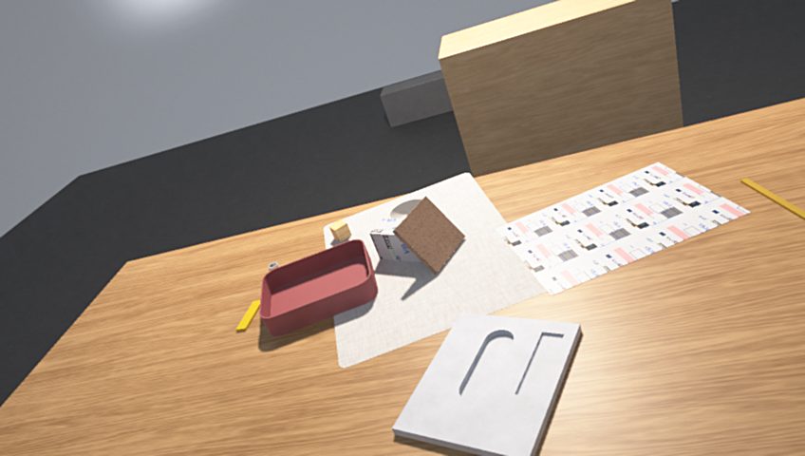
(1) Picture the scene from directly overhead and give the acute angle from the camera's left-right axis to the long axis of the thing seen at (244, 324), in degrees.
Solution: 79°
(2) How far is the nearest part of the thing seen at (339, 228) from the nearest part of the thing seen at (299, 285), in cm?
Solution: 8 centimetres
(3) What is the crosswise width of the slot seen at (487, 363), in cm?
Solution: 4 centimetres
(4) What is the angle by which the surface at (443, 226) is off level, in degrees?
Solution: 56°
